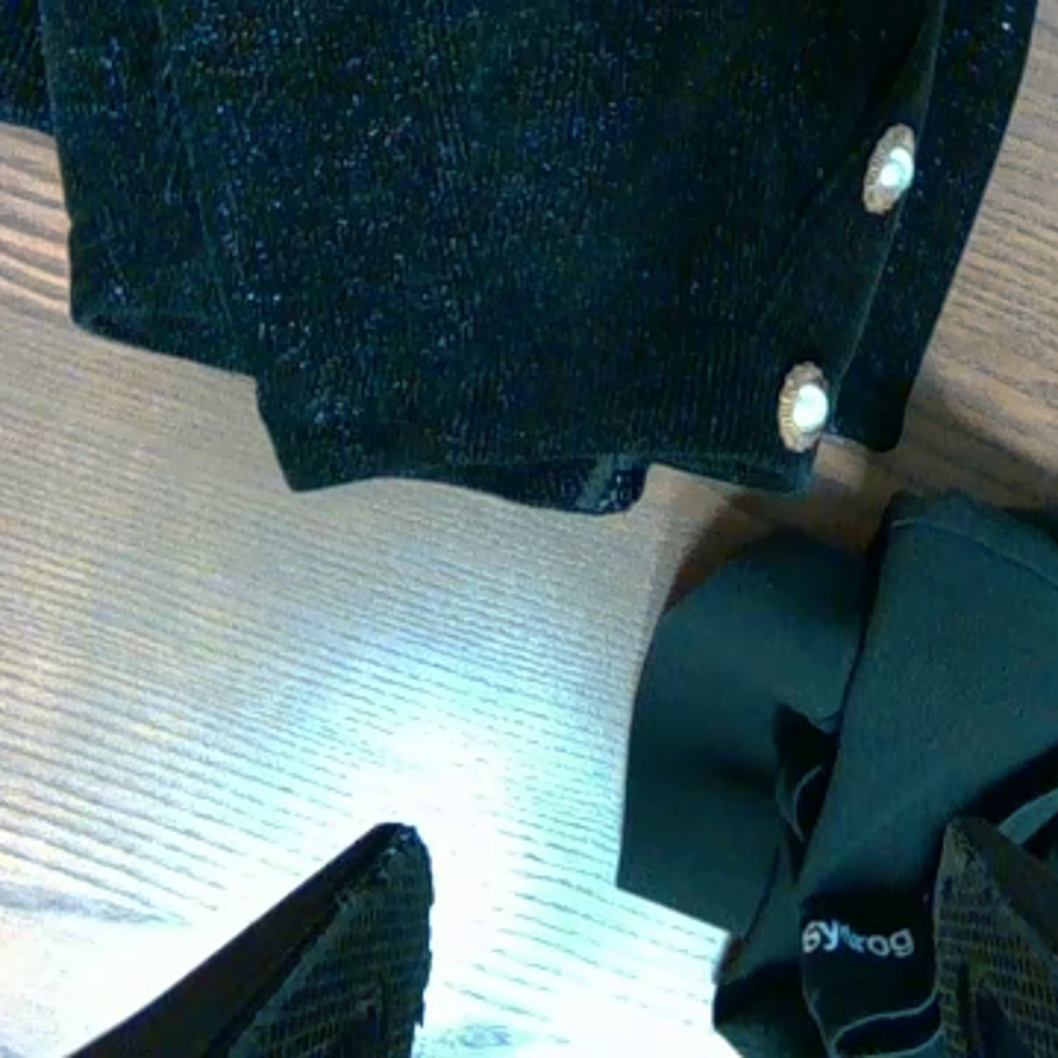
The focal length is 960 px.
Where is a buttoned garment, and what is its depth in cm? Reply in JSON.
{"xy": [477, 239], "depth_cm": 27.3}
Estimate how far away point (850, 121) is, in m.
0.258
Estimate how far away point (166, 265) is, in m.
0.265
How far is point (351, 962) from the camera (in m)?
0.073
